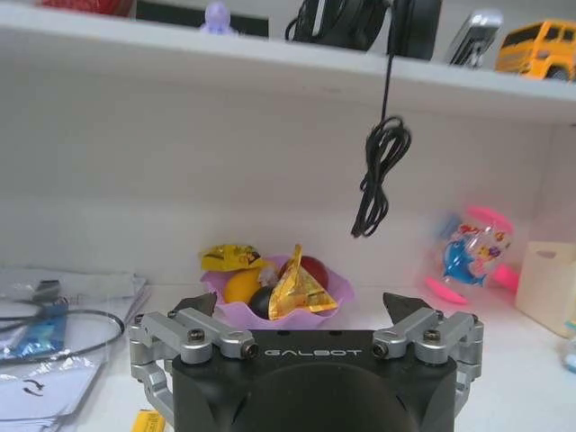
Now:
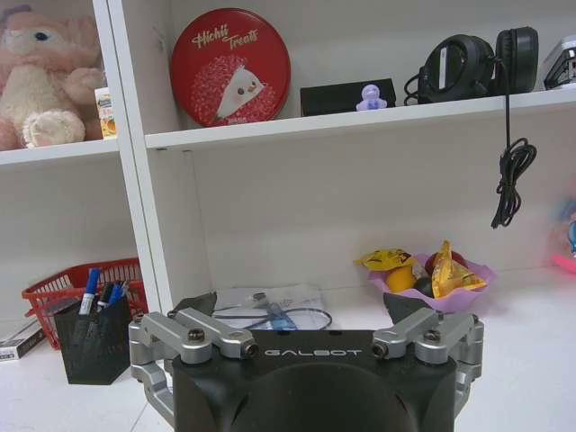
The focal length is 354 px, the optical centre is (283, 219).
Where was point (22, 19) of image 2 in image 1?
out of view
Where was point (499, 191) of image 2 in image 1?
[362, 188]
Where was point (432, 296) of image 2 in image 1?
[266, 315]
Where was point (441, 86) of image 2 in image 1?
[315, 30]
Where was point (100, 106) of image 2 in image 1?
out of view
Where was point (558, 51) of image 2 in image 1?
[466, 27]
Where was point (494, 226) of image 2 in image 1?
[355, 235]
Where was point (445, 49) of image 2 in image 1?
out of view
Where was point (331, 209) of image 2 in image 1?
[178, 182]
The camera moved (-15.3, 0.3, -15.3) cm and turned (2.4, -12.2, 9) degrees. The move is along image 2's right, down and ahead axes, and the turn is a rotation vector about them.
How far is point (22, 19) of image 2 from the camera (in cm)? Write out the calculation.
Same point in image 1: out of view, so can't triangulate
Depth ≈ 59.3 cm
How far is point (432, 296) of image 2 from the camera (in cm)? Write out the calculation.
Same point in image 1: (266, 315)
Lens distortion: small
With the camera's turn undone = (266, 315) rotated by (-2.4, 12.2, -9) degrees = (359, 328)
Parallax in x = 359 - 432 = -73 px
Pixels from centre = 359 - 283 = 76 px
Depth = (focal length · move right - pixels from centre · move ahead) / parallax = (354 · (-15.3) - 76 · (-15.3)) / (-73) = (-5416.2 - (-1162.8)) / (-73) = -4253.4 / (-73) = 58.3 cm
